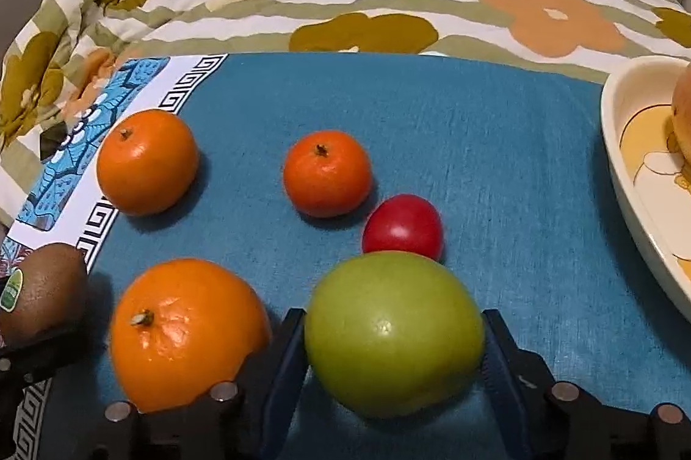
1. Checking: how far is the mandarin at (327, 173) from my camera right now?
It's about 14.5 cm away.
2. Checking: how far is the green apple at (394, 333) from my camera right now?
It's about 8.8 cm away.
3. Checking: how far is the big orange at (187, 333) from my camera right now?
It's about 9.3 cm away.
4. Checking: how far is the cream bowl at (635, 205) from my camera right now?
It's about 11.8 cm away.
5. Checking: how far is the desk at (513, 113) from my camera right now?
It's about 19.5 cm away.
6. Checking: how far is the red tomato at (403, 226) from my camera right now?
It's about 13.2 cm away.
